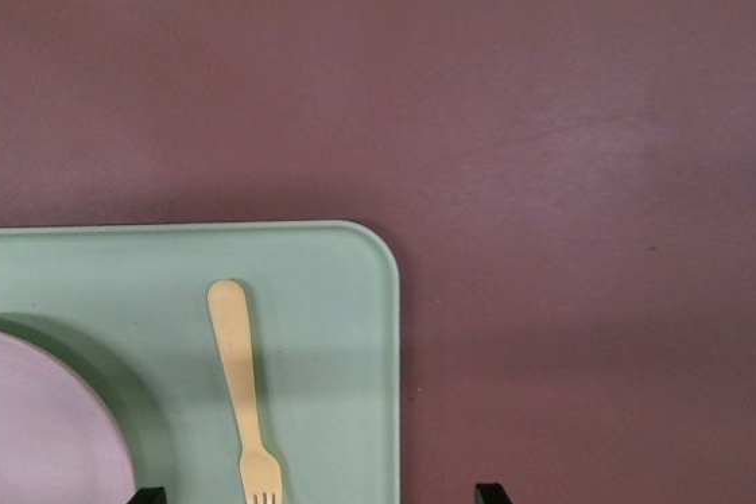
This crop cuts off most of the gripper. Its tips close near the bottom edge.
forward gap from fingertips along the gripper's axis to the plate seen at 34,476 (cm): 15.7
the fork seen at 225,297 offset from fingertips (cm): left: 6.3; up: 4.7; forward: 14.2
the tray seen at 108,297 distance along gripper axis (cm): 14.9
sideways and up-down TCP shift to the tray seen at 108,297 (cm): left: 13.3; up: 4.6
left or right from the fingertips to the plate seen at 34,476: left
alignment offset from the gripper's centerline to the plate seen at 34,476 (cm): left: 19.1; down: 6.8
